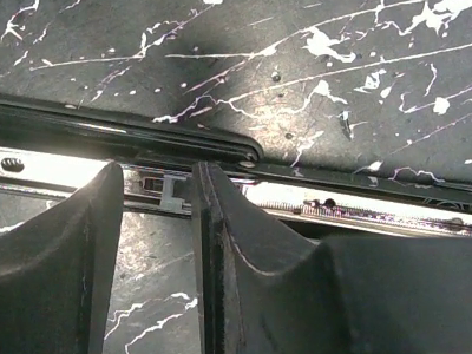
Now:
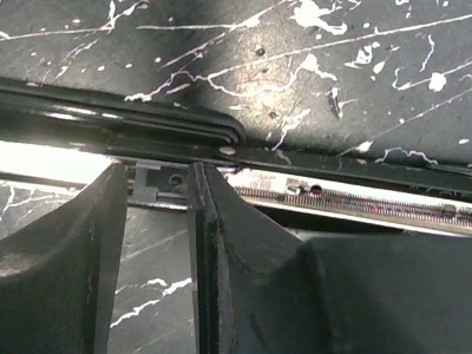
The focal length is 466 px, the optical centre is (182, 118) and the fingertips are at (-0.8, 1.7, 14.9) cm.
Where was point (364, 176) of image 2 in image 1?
[374, 188]
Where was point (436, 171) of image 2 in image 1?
[443, 188]
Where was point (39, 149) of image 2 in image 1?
[75, 161]
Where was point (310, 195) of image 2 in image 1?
[325, 208]
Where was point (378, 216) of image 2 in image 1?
[391, 228]
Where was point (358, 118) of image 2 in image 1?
[368, 139]
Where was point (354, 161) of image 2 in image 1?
[366, 177]
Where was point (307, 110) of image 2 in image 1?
[320, 131]
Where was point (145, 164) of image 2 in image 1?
[172, 176]
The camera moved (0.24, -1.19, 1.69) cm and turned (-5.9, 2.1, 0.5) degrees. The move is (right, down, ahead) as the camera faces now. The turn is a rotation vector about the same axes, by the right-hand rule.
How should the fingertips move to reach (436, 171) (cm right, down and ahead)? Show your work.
In image 1: (443, 188)
Lens distortion: small
Corrected for the turn = (443, 188) rotated by (5.9, -2.1, -0.5) degrees = (419, 136)
Disparity in y = 136 - 171 = -35 px
Pixels from centre = 136 - 118 = 18 px
Depth = (focal length * move down - pixels from centre * move ahead) / disparity = (466 * (-1.19) - 18 * 1.69) / (-35) = (-554.54 - 30.42) / (-35) = -584.96 / (-35) = 16.7 cm
Right of the camera = (x - centre x) * depth / focal length = (436 - 182) * 16.7 / 466 = 9.1 cm
Down from the camera = (y - centre y) * depth / focal length = (171 - 118) * 16.7 / 466 = 1.9 cm
Offset = (right, down, depth) - fingertips = (9.1, 1.9, 16.7) - (-0.8, 1.7, 14.9) = (9.9, 0.2, 1.8) cm
Between the fingers? no
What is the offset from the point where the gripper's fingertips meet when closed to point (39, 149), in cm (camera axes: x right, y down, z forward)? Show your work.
In image 1: (75, 161)
Lens distortion: small
Corrected for the turn = (75, 161) rotated by (5.9, -2.1, -0.5) degrees = (58, 114)
Disparity in y = 114 - 149 = -35 px
Pixels from centre = 114 - 118 = -4 px
Depth = (focal length * move down - pixels from centre * move ahead) / disparity = (466 * (-1.19) - (-4) * 1.69) / (-35) = (-554.54 - (-6.76)) / (-35) = -547.78 / (-35) = 15.7 cm
Right of the camera = (x - centre x) * depth / focal length = (39 - 182) * 15.7 / 466 = -4.8 cm
Down from the camera = (y - centre y) * depth / focal length = (149 - 118) * 15.7 / 466 = 1.0 cm
Offset = (right, down, depth) - fingertips = (-4.8, 1.0, 15.7) - (-0.8, 1.7, 14.9) = (-4.0, -0.7, 0.8) cm
Between the fingers? maybe
